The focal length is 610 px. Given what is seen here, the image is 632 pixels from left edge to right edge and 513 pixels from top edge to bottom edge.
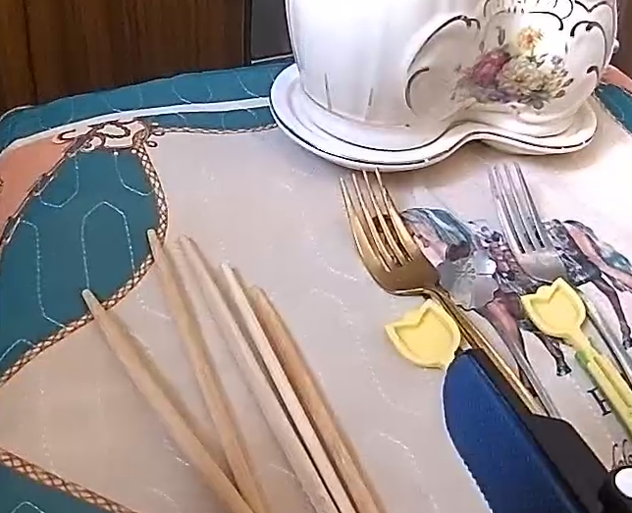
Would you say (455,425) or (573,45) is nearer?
(455,425)

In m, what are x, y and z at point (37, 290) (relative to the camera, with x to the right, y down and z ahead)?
(-0.106, 0.015, 0.215)

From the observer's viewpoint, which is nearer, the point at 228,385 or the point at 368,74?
the point at 228,385

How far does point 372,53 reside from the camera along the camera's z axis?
231 millimetres

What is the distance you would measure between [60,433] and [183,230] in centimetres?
10.4

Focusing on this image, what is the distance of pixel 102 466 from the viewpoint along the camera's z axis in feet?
0.57

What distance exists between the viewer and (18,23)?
15.44 inches

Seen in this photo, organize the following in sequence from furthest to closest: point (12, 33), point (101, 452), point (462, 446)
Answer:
point (12, 33), point (101, 452), point (462, 446)

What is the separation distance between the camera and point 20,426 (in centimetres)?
17.6

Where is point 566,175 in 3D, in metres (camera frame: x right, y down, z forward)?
(0.138, -0.040, 0.308)

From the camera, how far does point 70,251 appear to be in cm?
23.1

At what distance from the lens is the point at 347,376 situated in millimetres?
212

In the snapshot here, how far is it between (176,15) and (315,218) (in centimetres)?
28.6

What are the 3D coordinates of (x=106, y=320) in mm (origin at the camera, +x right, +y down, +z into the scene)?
(-76, 24, 211)

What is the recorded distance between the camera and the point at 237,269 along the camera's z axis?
24.1cm

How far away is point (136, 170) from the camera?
269mm

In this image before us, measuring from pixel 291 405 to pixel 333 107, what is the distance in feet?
0.44

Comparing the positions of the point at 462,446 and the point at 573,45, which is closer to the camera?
the point at 462,446

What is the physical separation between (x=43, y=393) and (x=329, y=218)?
5.57 inches

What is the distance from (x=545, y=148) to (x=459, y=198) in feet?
0.18

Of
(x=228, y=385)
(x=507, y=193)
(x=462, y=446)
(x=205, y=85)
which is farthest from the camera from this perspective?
(x=205, y=85)

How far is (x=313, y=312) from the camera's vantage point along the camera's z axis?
0.758 ft

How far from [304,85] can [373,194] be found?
2.34 inches
